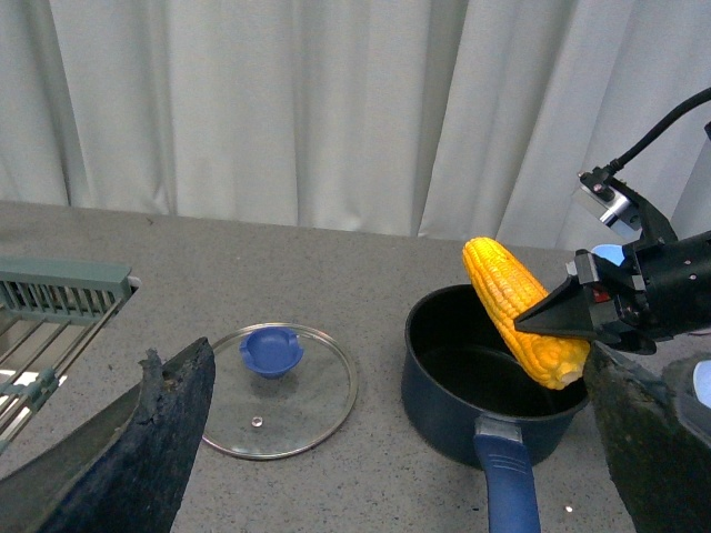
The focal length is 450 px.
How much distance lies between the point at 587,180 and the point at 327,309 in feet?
1.109

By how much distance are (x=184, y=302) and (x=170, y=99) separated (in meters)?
0.304

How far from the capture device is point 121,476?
0.066m

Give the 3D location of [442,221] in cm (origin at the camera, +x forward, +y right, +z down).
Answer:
(70.3, 13.9, -8.3)

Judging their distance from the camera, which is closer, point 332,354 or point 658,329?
point 658,329

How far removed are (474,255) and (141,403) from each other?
1.148 ft

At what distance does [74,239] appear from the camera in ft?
2.192

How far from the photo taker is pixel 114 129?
661 mm

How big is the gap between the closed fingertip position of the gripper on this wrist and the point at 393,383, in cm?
37.2

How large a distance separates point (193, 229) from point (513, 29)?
21.09 inches

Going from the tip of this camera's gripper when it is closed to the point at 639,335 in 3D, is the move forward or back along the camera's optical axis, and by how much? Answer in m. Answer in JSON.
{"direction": "forward", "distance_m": 0.179}

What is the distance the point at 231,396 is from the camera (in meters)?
0.430

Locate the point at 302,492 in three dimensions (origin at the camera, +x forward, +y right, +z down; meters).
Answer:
(0.356, -0.042, 0.177)

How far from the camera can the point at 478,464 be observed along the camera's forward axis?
1.231 feet

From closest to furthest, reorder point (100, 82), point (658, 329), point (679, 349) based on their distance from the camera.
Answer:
1. point (658, 329)
2. point (679, 349)
3. point (100, 82)

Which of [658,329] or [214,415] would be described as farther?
[214,415]

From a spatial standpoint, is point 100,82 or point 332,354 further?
point 100,82

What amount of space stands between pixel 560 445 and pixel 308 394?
242 mm

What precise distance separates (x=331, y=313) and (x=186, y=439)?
467 millimetres

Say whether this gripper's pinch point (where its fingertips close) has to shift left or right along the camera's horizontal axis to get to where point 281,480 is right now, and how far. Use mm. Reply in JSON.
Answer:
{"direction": "left", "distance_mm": 71}

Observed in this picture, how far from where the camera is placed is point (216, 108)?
634 mm

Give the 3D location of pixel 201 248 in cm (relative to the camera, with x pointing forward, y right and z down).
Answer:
(66.1, -22.9, -3.8)

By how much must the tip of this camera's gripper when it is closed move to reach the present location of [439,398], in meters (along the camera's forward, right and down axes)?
(0.253, 0.057, 0.081)

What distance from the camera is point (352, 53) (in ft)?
1.915

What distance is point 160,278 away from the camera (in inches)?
23.44

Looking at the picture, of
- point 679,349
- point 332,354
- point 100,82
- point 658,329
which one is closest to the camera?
point 658,329

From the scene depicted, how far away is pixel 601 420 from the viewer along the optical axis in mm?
91
